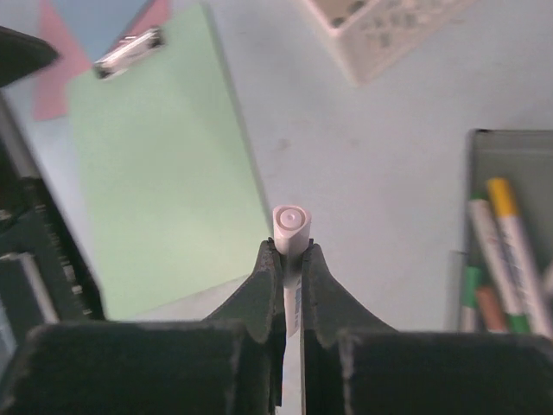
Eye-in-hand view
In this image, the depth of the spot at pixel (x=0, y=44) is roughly 9 inches.
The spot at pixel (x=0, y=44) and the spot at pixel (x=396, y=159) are 12 inches apart.
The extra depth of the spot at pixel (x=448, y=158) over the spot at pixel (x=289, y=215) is 7 inches.
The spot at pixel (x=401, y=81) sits 13 inches from the camera.
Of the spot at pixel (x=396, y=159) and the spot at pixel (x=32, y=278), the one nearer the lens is the spot at pixel (x=396, y=159).
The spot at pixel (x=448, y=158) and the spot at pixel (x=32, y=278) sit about 19 inches from each other.
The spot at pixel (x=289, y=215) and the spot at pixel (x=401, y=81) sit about 10 inches from each other.
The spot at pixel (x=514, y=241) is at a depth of 10 inches.
